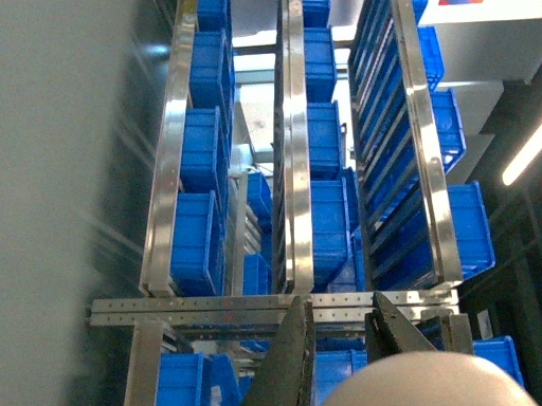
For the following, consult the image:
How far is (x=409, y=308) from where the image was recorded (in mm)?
1549

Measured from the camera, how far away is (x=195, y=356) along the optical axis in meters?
1.513

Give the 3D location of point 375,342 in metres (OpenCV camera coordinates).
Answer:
(0.023, 0.031, 0.092)

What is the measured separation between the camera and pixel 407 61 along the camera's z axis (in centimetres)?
191.3

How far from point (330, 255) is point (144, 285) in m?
0.702

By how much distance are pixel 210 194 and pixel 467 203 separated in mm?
1037

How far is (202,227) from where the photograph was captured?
1716 mm

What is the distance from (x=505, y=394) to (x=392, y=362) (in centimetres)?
1.9

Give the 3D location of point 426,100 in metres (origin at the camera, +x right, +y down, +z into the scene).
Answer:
(0.672, -0.442, 1.807)

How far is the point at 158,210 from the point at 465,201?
121.1cm

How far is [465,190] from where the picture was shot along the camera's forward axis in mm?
1637

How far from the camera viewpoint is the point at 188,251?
1670 mm

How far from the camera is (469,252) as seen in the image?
5.115 ft

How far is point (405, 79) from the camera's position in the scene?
187.7 cm

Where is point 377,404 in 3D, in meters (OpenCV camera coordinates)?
(0.018, 0.034, 0.069)

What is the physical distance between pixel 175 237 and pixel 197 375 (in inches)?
20.74

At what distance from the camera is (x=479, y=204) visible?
158.6cm

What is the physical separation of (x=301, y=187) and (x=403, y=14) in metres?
1.068
